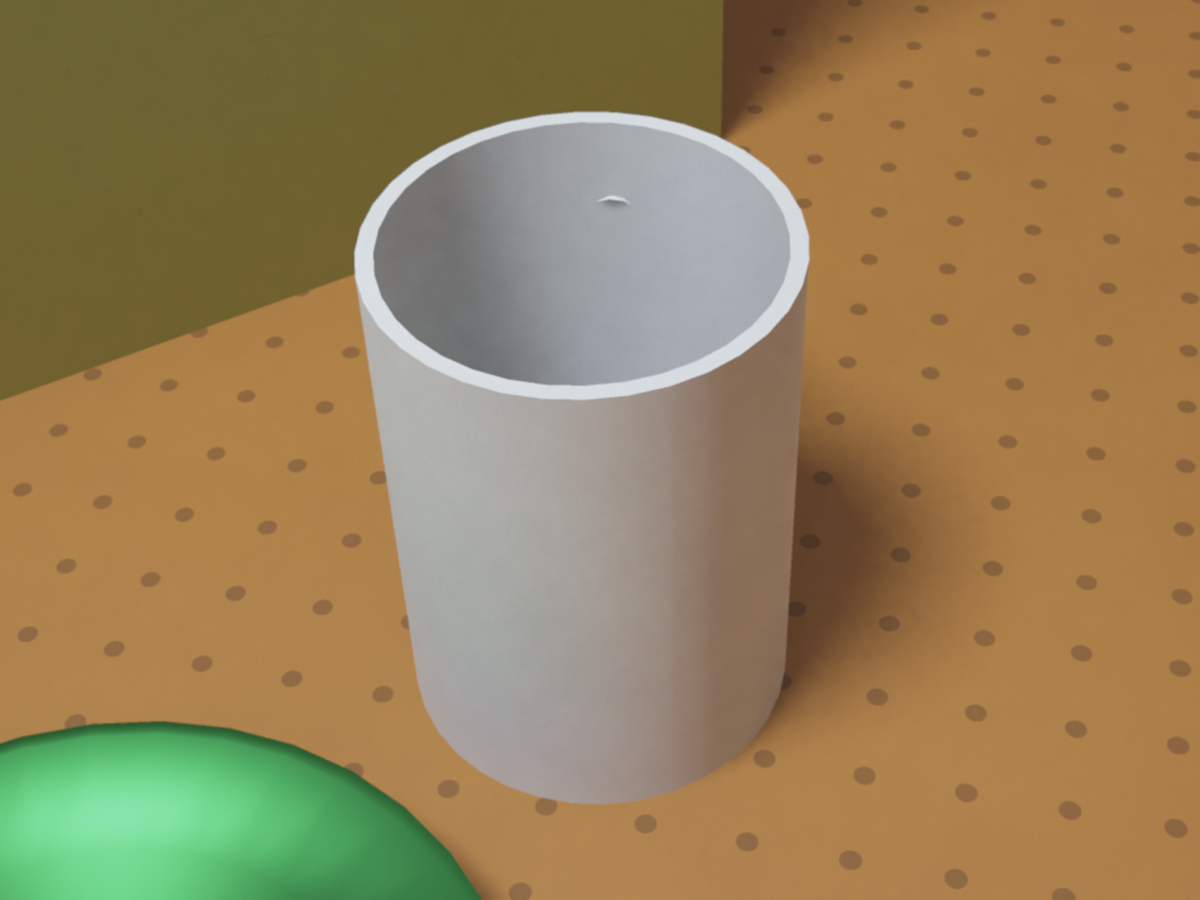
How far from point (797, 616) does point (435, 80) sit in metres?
0.156

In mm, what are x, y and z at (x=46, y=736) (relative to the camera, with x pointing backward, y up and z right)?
(-358, -53, -102)

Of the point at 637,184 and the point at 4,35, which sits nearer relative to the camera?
the point at 637,184

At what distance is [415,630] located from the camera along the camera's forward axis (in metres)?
0.366

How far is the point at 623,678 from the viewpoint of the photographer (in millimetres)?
341

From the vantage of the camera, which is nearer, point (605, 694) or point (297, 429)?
point (605, 694)

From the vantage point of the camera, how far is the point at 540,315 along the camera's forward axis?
374mm

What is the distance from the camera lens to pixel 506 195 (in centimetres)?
35.1

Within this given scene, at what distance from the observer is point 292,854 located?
0.346 m

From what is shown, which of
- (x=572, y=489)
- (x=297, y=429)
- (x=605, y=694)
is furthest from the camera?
(x=297, y=429)

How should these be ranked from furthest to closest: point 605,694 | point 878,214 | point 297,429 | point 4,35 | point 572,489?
1. point 878,214
2. point 297,429
3. point 4,35
4. point 605,694
5. point 572,489

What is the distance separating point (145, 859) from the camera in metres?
0.351

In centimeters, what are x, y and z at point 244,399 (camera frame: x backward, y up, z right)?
(-45.0, 1.2, -8.3)

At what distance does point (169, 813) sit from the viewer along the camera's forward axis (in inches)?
13.89

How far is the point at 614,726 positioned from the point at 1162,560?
13.1 cm

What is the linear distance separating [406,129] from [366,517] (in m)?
0.099

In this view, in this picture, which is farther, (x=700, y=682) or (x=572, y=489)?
(x=700, y=682)

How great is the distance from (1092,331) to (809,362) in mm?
68

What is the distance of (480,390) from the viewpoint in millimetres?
296

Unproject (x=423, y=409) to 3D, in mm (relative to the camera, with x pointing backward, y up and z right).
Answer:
(-308, 6, -28)

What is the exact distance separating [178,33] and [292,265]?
0.237ft

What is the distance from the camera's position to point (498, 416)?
29.9 centimetres

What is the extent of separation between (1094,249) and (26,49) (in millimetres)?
256
